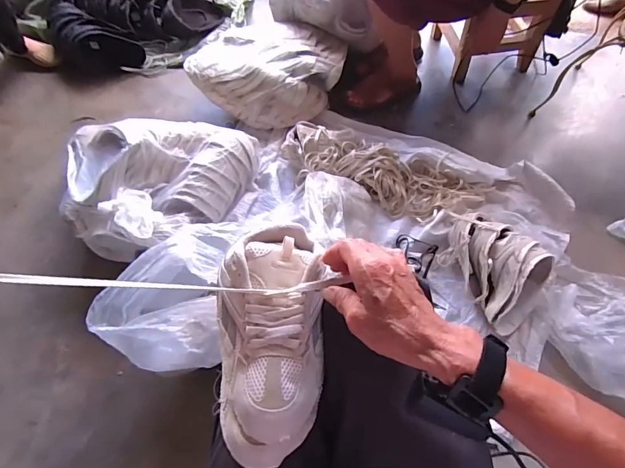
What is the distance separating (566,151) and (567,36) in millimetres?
538

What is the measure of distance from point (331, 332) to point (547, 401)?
0.696 feet

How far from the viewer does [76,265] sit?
42.88 inches

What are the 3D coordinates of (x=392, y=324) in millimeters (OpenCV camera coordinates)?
(67, 74, 328)

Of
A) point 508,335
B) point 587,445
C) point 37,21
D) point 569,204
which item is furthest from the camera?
point 37,21

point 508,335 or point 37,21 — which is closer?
point 508,335

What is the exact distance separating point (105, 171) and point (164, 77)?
638 millimetres

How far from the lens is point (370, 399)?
0.409 meters

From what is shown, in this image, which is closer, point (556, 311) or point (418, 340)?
point (418, 340)

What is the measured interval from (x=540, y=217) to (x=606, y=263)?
8.06 inches

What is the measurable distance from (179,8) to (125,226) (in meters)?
0.994

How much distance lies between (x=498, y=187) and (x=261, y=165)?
0.692 m

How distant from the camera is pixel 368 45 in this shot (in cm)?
124.6

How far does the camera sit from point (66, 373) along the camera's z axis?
0.940 meters

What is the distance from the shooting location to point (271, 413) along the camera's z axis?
37.2cm

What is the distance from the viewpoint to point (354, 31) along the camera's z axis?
1215 millimetres

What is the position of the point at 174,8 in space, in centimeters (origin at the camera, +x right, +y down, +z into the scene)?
(-49.9, -82.4, 143.4)

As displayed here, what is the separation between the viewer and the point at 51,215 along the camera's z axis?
3.665 feet

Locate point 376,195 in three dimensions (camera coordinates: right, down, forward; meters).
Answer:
(0.179, -0.108, 1.076)

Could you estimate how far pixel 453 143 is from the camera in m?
1.226

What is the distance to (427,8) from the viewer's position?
3.372 feet

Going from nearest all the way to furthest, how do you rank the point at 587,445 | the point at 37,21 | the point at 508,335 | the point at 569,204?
the point at 587,445
the point at 508,335
the point at 569,204
the point at 37,21

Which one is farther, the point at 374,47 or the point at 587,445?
the point at 374,47
